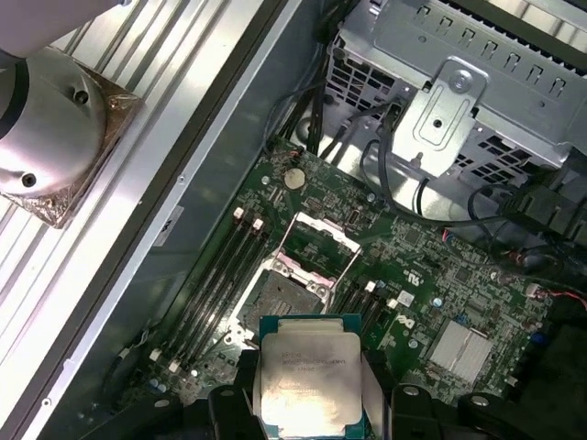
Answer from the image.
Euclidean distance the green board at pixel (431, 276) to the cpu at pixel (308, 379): 22 cm
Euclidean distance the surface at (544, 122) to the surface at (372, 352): 23 cm
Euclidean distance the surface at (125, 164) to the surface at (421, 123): 29 cm
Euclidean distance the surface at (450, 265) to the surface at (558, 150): 13 cm
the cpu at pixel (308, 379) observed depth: 15 cm
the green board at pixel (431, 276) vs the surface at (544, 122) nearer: the surface at (544, 122)
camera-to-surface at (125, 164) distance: 38 cm
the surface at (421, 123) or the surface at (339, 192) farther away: the surface at (339, 192)
